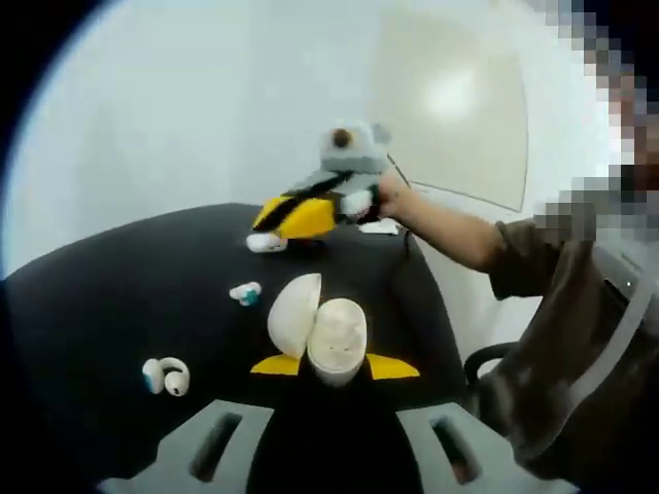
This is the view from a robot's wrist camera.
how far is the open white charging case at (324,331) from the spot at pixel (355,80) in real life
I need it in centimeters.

74.5 cm

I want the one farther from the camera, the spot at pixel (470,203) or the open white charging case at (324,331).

the spot at pixel (470,203)

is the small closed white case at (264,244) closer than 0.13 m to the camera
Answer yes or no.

no

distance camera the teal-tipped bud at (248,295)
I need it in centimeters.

16.9 cm

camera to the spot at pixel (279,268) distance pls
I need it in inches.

10.1 in

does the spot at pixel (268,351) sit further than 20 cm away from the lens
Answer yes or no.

no

